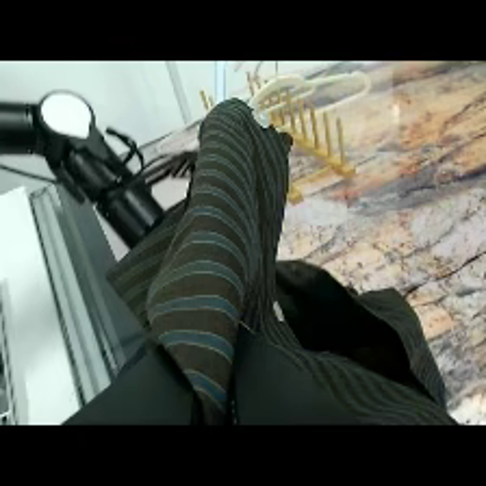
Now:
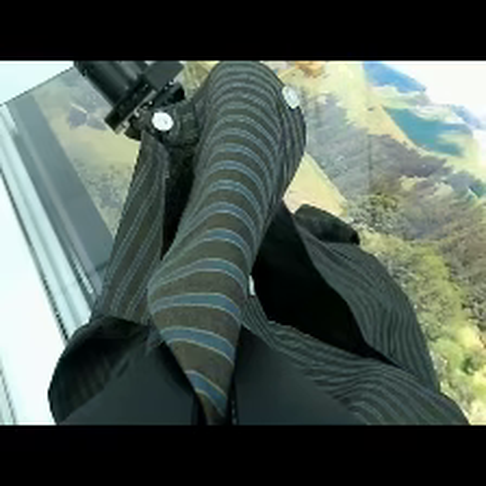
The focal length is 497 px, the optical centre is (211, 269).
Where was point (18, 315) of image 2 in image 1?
[40, 384]
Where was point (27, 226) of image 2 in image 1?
[59, 297]
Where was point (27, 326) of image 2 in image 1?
[47, 395]
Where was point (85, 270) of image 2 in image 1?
[110, 343]
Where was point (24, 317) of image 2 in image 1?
[46, 386]
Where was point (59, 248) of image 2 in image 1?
[87, 320]
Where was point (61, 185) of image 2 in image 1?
[96, 260]
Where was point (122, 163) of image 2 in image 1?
hidden
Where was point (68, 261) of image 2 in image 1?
[94, 333]
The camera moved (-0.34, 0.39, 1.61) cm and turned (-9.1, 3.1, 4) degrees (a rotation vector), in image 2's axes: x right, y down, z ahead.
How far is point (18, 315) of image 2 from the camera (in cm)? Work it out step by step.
Same point in image 1: (40, 384)
Lens distortion: small
Without the rotation = (40, 384) rotated by (9.1, -3.1, -4) degrees = (20, 317)
Disparity in x = 20 − 18 = 2 px, too small to triangulate
Depth by eye ≈ 63.2 cm
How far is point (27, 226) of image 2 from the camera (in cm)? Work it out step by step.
Same point in image 1: (59, 297)
Lens distortion: small
Without the rotation = (59, 297) rotated by (9.1, -3.1, -4) degrees = (28, 229)
Disparity in y = 229 − 226 = 3 px, too small to triangulate
Depth by eye ≈ 73.9 cm
